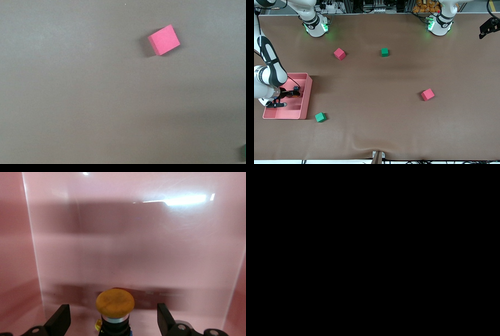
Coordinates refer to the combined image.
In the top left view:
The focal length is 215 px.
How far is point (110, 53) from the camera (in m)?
0.64
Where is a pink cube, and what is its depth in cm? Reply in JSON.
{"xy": [164, 39], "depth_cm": 56.8}
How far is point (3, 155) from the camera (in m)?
0.72
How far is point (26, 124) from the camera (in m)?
0.69
